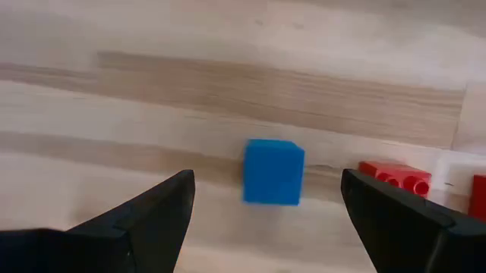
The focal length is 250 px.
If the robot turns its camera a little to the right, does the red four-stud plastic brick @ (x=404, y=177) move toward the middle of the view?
yes

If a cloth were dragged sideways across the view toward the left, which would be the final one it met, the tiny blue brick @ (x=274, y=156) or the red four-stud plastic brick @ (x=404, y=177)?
the tiny blue brick

